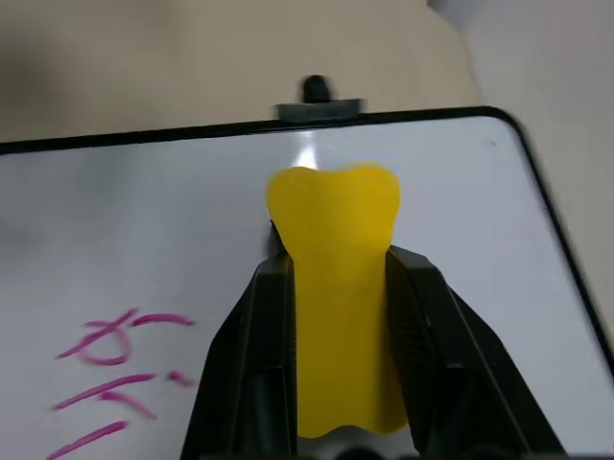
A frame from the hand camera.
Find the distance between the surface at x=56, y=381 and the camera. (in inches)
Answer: I'd estimate 3.9 in.
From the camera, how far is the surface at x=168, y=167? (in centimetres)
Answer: About 12.3 cm from the camera.
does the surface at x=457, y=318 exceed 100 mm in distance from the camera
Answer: Nope
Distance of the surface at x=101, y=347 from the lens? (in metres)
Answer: Approximately 0.103 m.
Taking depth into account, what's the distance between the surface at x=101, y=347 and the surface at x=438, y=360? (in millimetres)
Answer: 88 mm
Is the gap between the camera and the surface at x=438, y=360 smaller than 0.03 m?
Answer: Nope
